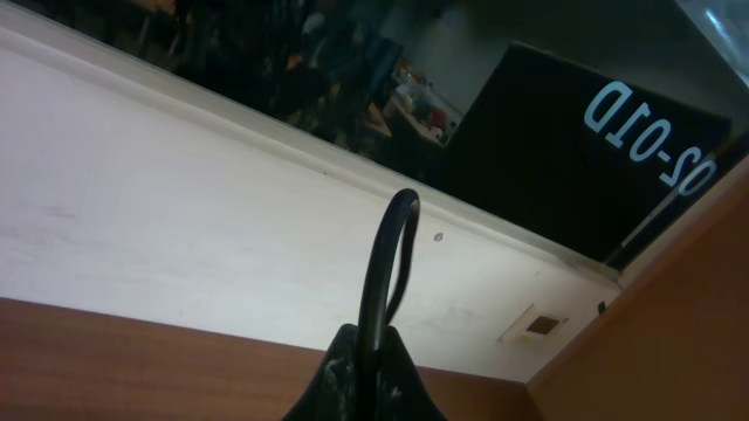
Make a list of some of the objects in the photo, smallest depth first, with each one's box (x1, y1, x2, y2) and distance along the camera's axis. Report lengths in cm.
- glass window: [16, 0, 749, 269]; 69.8 cm
- black sign panel: [434, 46, 736, 269]; 72.9 cm

